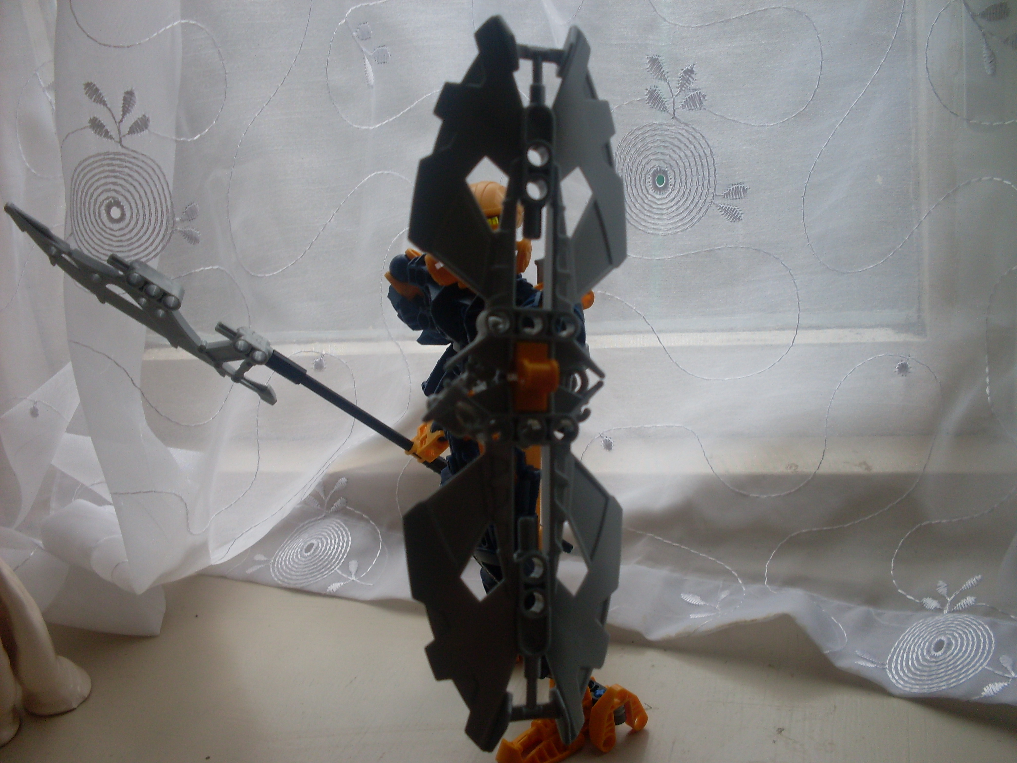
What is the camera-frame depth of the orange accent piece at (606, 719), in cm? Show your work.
Edges: (589, 737), (641, 703)
Actual size across the line of sight ≈ 2.6 cm
Apparent size = √((641 - 589)² + (737 - 703)²) = 62 px
Focal length ≈ 1120 px
Distance = focal length · actual size / apparent size = 1120 · 2.6 / 62 = 47.0 cm
